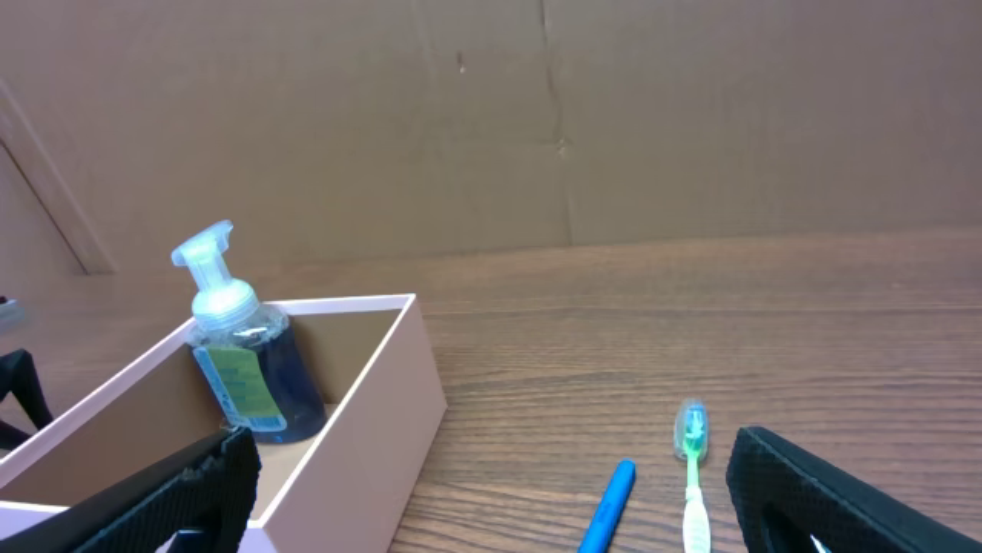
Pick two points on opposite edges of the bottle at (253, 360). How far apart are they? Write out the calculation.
Real size ~ 17.0 cm
Edges: (189, 240), (296, 440)
Size in the image = sqrt((296 - 189)**2 + (440 - 240)**2) = 227 px
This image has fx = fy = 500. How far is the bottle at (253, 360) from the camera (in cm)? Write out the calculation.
Depth = focal length * real size / size in the image = 500 * 17.0 / 227 = 37.4 cm
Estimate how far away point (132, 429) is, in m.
0.331
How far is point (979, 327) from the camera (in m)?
0.367
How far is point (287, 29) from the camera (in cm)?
59.3
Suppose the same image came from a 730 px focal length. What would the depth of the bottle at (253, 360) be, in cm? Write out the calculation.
Depth = focal length * real size / size in the image = 730 * 17.0 / 227 = 54.7 cm
